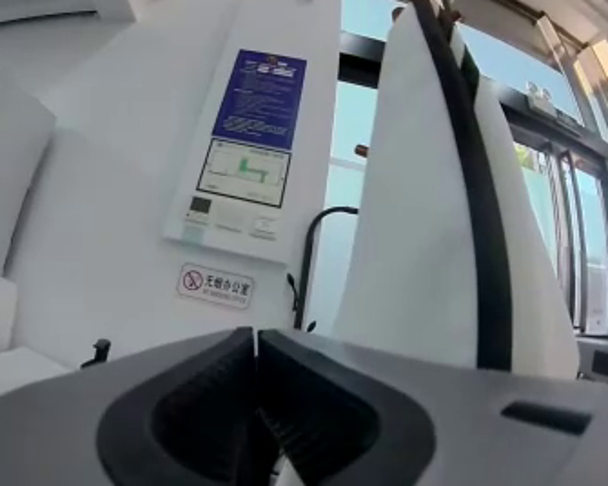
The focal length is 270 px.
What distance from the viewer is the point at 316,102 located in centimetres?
100.2

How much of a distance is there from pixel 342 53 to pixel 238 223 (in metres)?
1.225

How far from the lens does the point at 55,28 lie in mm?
832

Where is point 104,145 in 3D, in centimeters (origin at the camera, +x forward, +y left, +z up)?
(83.6, 76.5, 36.0)

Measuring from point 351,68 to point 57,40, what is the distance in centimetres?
172.0

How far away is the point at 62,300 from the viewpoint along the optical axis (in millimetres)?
739

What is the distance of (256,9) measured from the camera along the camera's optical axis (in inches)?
40.58

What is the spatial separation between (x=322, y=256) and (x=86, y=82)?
1.291 meters

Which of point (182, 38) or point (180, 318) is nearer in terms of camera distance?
point (180, 318)

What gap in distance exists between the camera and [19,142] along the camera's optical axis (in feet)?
1.981

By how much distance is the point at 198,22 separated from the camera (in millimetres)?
989

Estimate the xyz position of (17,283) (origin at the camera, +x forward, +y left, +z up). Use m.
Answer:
(0.693, 1.037, -0.201)

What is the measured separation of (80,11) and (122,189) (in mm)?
1197

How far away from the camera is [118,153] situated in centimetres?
84.6

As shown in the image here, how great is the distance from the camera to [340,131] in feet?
4.689

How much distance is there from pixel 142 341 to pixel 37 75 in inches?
54.25

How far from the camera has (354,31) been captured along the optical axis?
162.3 centimetres

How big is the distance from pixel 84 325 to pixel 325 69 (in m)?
1.374

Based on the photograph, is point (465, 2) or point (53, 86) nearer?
point (53, 86)

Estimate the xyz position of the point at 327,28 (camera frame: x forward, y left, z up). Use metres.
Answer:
(1.084, -0.151, 1.021)
